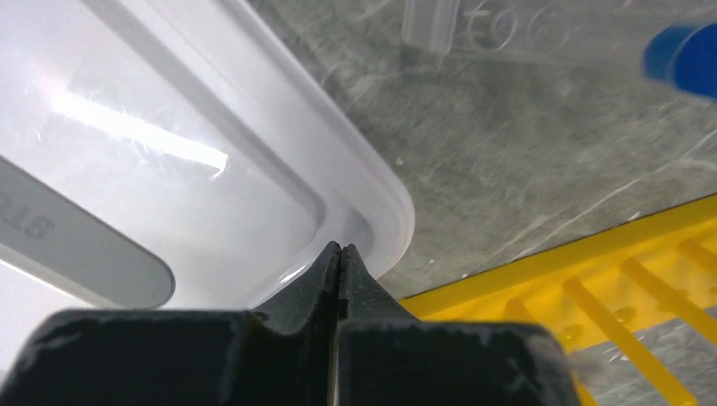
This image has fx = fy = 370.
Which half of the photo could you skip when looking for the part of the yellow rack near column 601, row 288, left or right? Left
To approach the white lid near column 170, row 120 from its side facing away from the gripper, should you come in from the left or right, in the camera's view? Left
